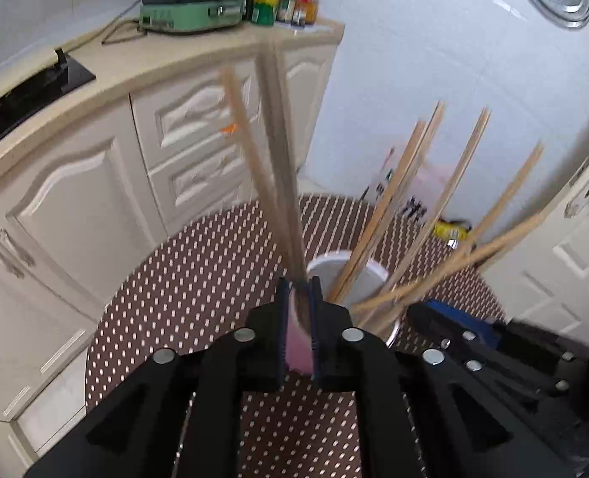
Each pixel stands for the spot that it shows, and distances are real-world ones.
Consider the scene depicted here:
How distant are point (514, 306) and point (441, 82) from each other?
88.0 centimetres

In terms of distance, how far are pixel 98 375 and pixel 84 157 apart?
40.4cm

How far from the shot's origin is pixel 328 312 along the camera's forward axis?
0.314ft

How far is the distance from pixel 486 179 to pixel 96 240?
1.253 m

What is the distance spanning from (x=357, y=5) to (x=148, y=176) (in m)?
0.898

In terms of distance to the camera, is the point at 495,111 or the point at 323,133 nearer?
the point at 495,111

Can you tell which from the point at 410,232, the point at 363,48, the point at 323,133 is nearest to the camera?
the point at 410,232

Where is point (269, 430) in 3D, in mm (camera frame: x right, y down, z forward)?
(-23, 180, 195)

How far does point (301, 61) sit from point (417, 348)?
0.848 m

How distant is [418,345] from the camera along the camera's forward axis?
10.43 inches

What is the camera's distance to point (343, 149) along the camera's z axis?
43.47 inches

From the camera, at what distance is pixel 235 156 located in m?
0.803

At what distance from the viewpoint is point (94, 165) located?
1.306 feet

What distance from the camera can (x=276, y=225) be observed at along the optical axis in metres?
0.120

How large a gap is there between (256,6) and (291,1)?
5.84 inches

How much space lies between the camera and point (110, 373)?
0.187 meters

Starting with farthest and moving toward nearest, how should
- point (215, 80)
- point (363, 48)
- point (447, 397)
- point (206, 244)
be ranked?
point (363, 48) > point (215, 80) > point (206, 244) > point (447, 397)

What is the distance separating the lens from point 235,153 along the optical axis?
2.599ft

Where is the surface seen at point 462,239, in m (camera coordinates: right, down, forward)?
(0.687, 0.011, 0.915)

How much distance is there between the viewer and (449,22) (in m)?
0.495

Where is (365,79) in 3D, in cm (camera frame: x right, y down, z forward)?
(27.0, -59.8, 82.7)

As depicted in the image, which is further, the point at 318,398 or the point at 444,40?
the point at 444,40

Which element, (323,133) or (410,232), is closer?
(410,232)
